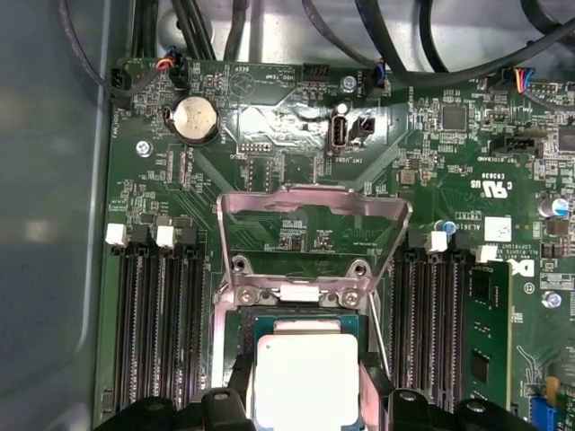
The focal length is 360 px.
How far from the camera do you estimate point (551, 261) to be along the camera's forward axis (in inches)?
6.67

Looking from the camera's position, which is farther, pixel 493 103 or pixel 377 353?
pixel 493 103

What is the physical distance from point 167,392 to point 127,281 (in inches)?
2.12

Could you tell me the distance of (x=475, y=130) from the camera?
0.562 feet

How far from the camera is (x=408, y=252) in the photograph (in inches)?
6.08

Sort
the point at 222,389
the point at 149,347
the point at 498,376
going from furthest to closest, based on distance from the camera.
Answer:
the point at 149,347
the point at 498,376
the point at 222,389

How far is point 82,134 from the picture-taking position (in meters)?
0.147

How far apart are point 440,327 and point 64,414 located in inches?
6.43

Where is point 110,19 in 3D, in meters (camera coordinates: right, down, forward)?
(-0.081, -0.093, 0.163)

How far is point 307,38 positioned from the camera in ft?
0.604

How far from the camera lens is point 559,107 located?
0.556ft

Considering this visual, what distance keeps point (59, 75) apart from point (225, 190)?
0.252ft

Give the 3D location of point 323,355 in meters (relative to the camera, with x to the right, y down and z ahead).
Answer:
(0.016, 0.056, 0.147)

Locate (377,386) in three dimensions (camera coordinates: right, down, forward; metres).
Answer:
(0.031, 0.056, 0.119)

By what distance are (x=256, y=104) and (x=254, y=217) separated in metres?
0.053

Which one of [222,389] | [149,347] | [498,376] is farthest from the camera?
[149,347]

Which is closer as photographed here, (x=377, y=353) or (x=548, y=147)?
(x=377, y=353)

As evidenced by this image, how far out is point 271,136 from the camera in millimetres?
168

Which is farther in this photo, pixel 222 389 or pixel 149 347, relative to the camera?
pixel 149 347

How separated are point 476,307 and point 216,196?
12.5cm

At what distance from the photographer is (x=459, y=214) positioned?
0.554ft

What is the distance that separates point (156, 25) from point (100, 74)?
0.050 meters

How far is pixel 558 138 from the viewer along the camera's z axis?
172mm
